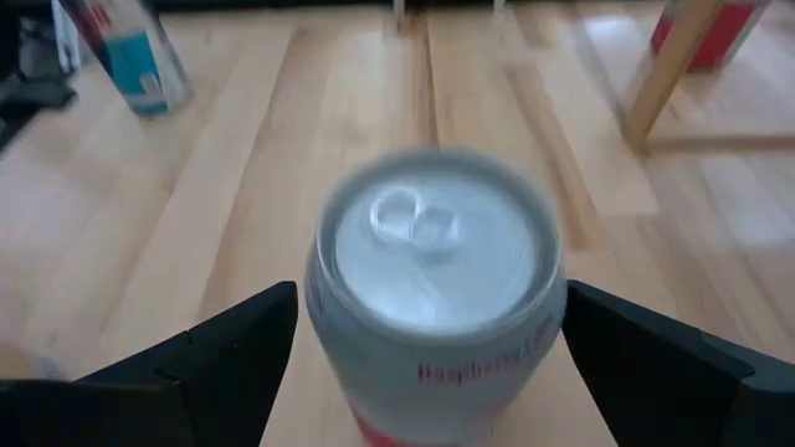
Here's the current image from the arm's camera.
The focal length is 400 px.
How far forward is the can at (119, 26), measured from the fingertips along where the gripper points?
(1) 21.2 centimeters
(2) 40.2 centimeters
1
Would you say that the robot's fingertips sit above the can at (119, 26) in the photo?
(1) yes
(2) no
2
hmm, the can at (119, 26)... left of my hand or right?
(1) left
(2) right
1
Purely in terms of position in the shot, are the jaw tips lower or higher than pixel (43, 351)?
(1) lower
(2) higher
2
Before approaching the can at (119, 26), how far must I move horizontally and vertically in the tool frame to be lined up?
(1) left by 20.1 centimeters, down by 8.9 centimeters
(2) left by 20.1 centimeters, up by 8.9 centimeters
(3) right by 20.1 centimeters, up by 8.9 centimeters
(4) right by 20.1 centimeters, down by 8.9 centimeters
2
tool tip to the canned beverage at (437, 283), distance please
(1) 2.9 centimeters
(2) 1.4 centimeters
1
